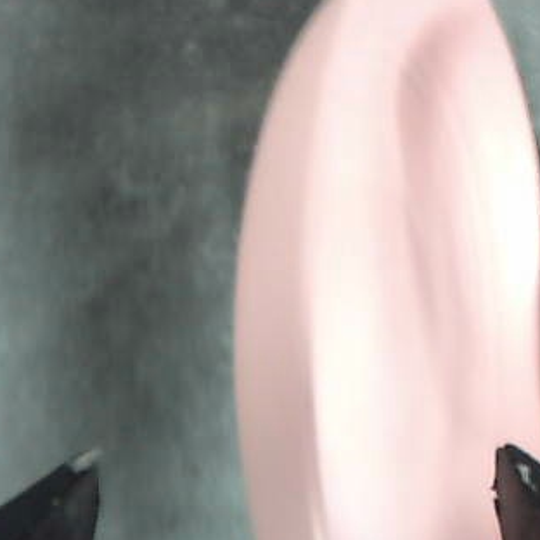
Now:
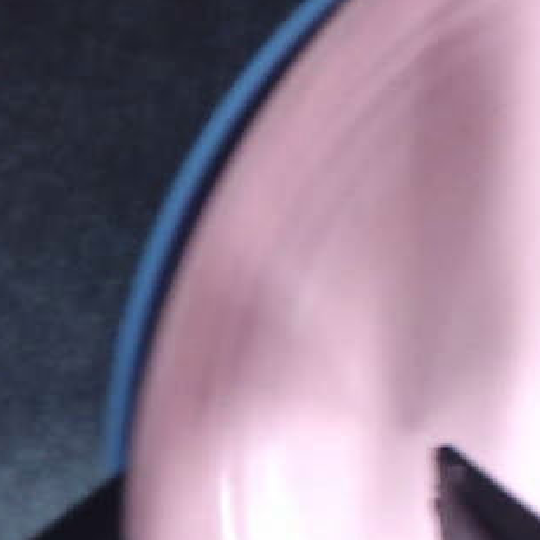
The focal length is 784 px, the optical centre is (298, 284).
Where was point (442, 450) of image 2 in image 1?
on the gripper
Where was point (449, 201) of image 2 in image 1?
out of view
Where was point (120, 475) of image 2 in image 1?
on the gripper
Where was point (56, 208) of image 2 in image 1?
out of view
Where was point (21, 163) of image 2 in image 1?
out of view
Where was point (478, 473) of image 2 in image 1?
on the gripper
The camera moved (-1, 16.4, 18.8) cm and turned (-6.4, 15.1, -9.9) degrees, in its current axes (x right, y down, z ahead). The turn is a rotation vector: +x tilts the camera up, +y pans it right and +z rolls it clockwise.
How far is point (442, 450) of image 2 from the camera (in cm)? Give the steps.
In image 1: it moves with the camera, so can't triangulate
Depth: about 11.9 cm
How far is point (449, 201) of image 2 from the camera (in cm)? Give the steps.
In image 1: out of view, so can't triangulate
Depth: about 11.8 cm
